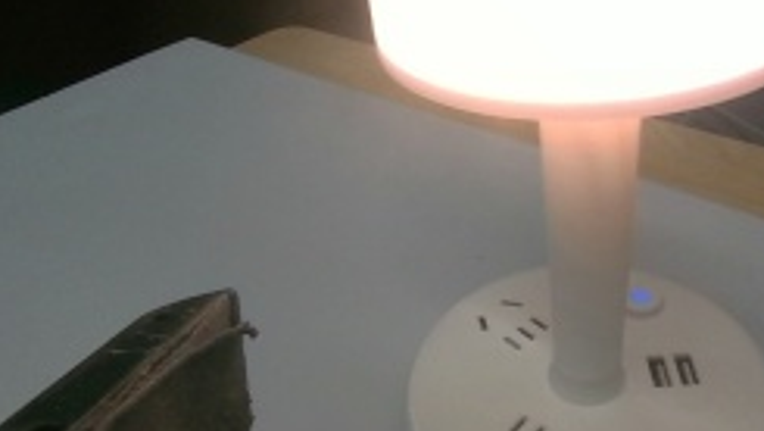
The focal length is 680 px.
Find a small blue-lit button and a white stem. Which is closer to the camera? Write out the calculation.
Small blue-lit button: at (643, 298), depth ≈ 23.8 cm
White stem: at (590, 148), depth ≈ 15.0 cm
Comparison: 15.0 < 23.8
Closer: white stem
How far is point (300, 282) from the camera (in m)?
0.307
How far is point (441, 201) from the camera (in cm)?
34.8
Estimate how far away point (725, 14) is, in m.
0.108
